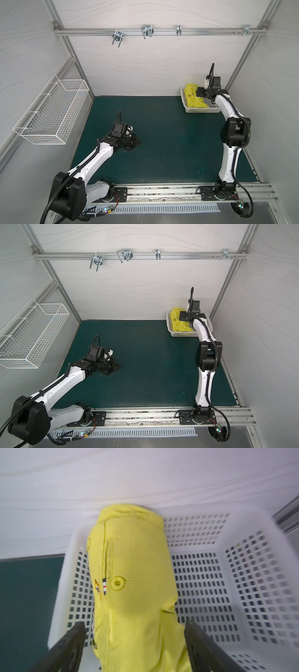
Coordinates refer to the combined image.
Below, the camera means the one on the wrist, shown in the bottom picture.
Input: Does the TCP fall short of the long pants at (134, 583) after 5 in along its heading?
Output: No.
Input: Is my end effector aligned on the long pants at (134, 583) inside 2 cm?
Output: Yes.
